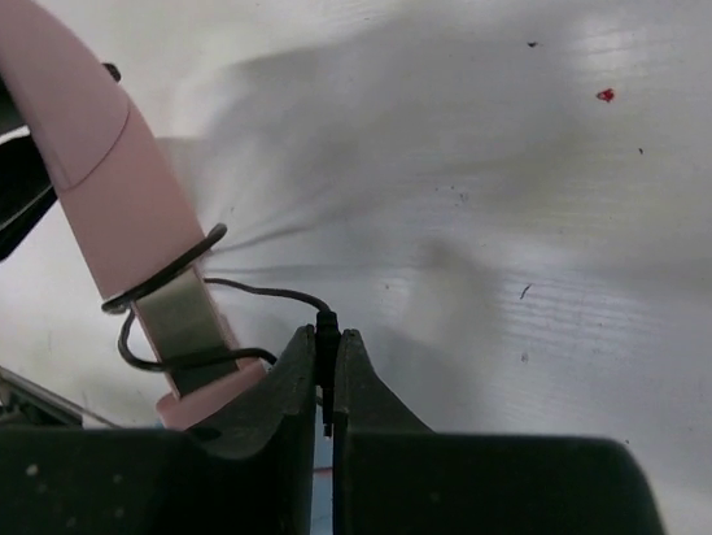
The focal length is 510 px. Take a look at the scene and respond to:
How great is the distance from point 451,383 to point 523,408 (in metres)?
0.029

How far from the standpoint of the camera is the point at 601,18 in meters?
0.139

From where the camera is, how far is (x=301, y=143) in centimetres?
21.4

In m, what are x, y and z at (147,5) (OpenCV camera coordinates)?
(-0.100, -0.126, 0.243)

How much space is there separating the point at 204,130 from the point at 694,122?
0.655 ft

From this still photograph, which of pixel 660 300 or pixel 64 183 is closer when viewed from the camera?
pixel 64 183

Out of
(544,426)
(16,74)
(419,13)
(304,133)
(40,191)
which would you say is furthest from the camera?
(304,133)

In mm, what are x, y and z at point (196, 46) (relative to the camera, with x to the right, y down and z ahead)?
(-73, -101, 231)

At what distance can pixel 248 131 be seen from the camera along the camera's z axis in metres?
0.230

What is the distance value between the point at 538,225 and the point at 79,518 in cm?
15.9

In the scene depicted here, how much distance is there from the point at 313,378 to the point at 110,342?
0.334 metres

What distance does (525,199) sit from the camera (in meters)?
0.166

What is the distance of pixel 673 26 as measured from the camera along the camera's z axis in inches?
5.14

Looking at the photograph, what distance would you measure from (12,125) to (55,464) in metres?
0.178

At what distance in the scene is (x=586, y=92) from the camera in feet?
0.480

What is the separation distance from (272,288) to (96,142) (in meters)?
0.138

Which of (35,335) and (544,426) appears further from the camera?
(35,335)

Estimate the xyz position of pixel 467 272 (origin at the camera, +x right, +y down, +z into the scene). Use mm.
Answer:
(41, 2, 187)

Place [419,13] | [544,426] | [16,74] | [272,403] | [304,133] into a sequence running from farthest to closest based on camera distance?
[304,133], [544,426], [419,13], [16,74], [272,403]

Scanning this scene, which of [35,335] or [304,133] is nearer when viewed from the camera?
[304,133]

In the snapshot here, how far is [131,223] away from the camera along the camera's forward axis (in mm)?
123

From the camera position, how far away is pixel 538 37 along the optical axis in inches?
5.88

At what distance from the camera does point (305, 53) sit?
19.9cm
